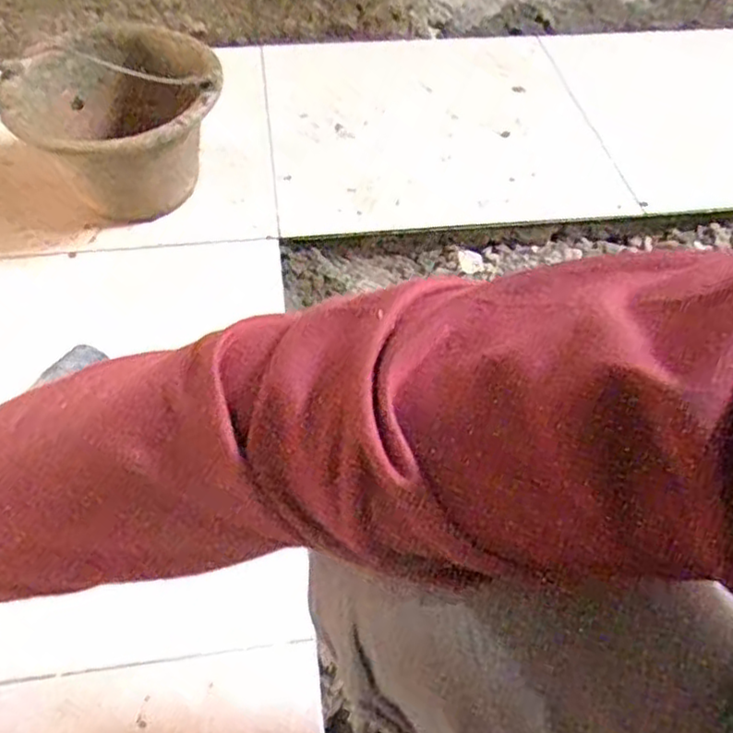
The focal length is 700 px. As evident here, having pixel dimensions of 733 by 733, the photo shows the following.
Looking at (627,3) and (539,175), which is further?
(627,3)

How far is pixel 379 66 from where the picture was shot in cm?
123.9

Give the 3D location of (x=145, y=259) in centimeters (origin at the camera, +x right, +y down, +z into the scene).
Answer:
(-27.9, -13.5, 88.2)

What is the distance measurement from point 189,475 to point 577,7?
1805mm

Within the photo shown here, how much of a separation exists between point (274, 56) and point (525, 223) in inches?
23.23

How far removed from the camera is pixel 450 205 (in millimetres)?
985

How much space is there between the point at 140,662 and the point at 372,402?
47.8cm

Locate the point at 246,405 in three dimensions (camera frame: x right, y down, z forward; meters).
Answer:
(-0.040, 0.013, 0.237)

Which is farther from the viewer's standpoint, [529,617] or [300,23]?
[300,23]

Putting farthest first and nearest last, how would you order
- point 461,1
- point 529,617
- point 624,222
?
point 461,1 → point 624,222 → point 529,617

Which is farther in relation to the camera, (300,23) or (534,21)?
(534,21)

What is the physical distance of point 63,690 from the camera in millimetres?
569

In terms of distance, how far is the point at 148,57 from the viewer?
915 millimetres

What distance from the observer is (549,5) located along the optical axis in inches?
66.32

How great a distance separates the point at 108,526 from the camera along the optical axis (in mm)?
276

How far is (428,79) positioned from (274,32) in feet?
0.991

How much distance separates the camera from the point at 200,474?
0.802 ft

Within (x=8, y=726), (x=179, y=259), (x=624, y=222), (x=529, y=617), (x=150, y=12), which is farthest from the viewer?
(x=150, y=12)

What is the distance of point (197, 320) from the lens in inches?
32.91

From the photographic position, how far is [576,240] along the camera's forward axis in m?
1.000

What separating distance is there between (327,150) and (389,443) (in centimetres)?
92.2

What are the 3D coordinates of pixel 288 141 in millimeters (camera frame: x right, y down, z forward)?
(-121, -349, 1076)

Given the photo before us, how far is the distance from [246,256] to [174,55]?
0.951 feet
